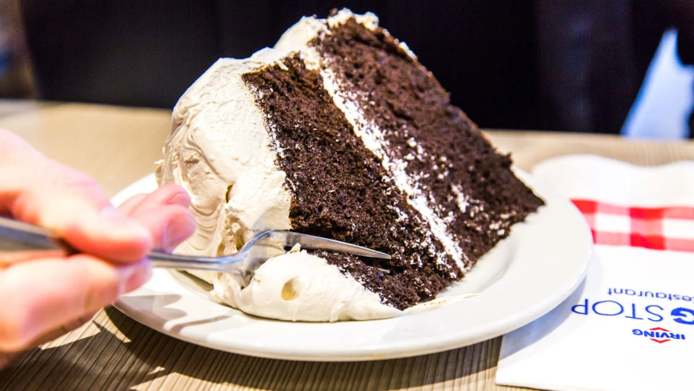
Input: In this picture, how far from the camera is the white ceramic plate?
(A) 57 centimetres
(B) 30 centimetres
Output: (B) 30 centimetres
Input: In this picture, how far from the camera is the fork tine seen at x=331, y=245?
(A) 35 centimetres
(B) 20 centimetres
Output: (A) 35 centimetres
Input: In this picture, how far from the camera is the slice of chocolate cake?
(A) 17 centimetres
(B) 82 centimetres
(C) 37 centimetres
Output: (C) 37 centimetres
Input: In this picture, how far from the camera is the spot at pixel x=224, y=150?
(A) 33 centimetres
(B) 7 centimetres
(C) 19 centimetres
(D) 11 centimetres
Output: (A) 33 centimetres
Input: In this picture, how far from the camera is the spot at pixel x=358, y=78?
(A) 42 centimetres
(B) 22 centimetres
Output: (A) 42 centimetres
